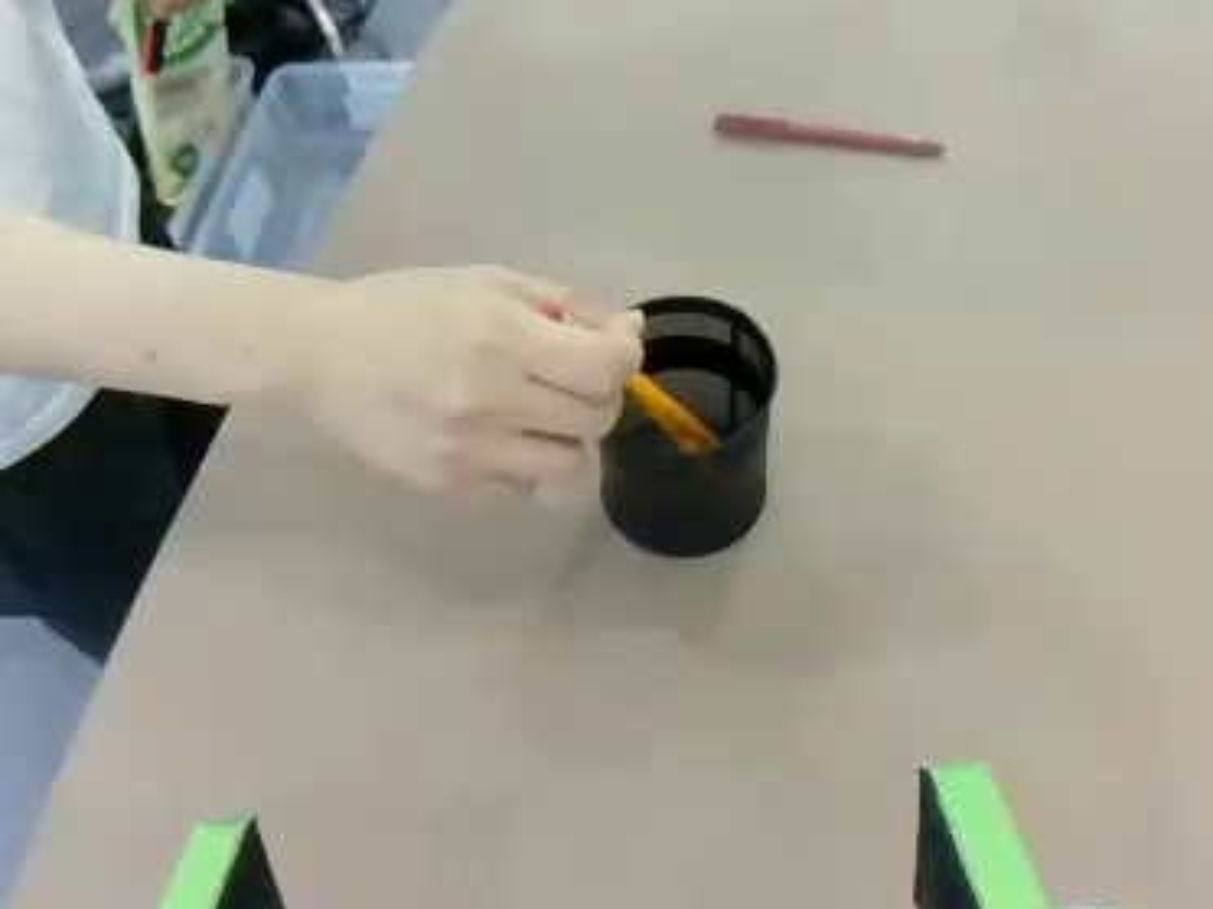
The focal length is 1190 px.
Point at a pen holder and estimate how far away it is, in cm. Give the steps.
Pixel: (679, 503)
Endpoints: (674, 556), (700, 297)
Size in pixels = √((700 − 674)² + (556 − 297)²) = 260 px
True size ≈ 12.3 cm
Depth = focal length × true size ÷ size in pixels = 1190 × 12.3 ÷ 260 = 56.3 cm
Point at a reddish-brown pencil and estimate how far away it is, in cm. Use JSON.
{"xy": [728, 125], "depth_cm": 70.2}
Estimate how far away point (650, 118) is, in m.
0.716
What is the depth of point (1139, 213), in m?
0.652
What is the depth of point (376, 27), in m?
2.215
